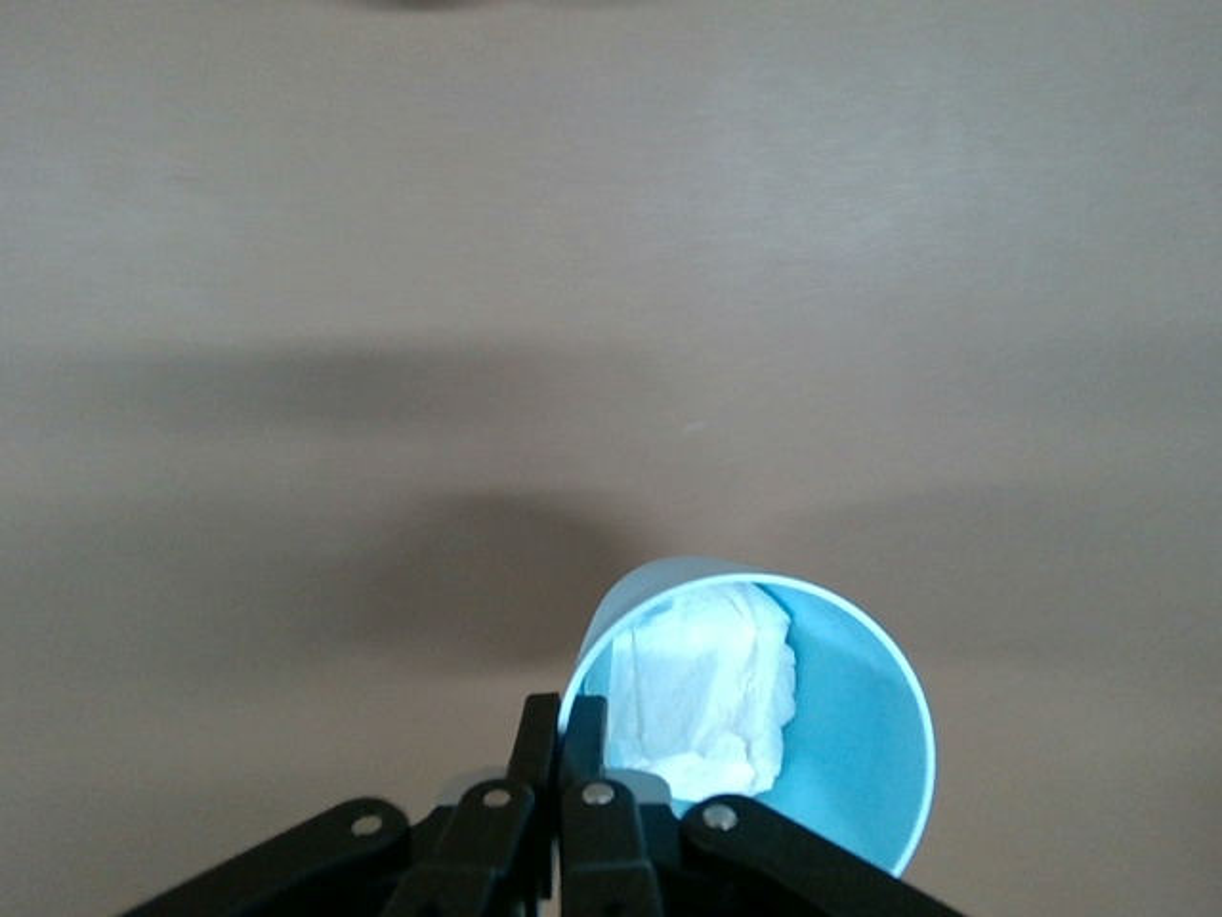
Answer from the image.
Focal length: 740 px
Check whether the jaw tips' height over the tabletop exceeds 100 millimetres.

yep

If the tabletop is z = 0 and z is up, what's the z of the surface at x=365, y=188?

0 millimetres

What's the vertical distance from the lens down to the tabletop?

278 millimetres

